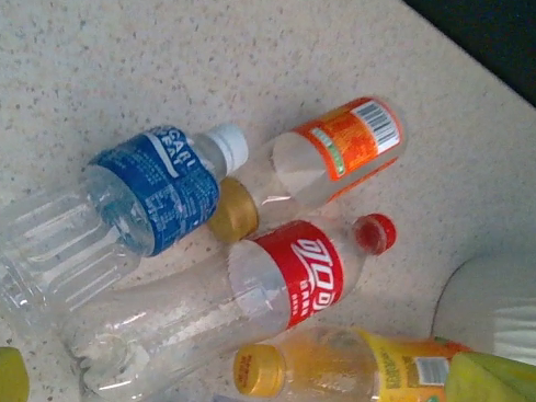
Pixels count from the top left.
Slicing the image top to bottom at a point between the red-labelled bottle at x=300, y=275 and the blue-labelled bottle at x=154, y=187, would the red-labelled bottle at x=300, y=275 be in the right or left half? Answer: right
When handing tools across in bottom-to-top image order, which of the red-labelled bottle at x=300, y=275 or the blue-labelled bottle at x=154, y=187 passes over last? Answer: the blue-labelled bottle
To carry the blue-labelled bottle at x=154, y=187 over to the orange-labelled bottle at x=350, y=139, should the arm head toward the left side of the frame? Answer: no
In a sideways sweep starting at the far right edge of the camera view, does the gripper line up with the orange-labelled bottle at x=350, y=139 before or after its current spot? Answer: before
